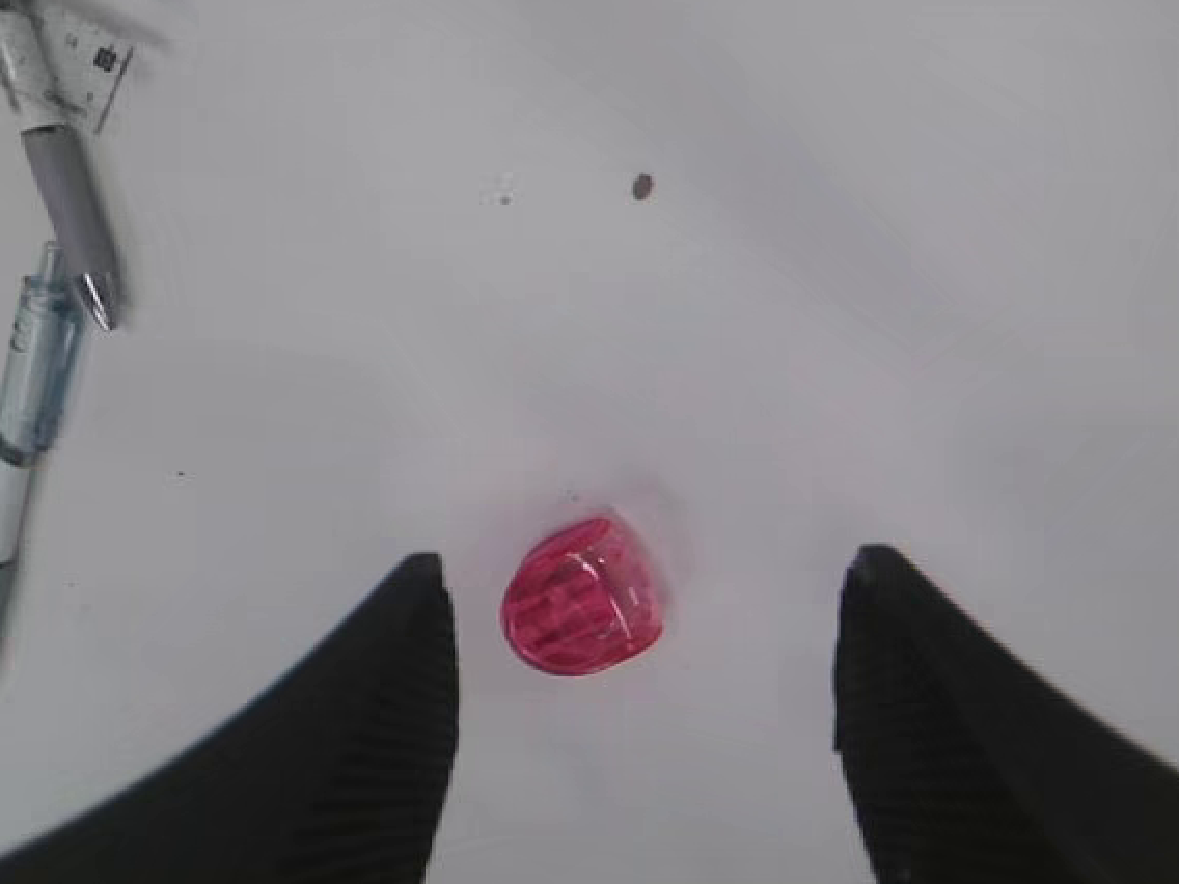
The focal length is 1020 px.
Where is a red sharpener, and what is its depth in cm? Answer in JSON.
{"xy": [584, 598], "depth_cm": 27.6}
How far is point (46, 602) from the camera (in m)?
0.306
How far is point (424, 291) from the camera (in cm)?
28.2
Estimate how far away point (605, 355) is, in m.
0.281
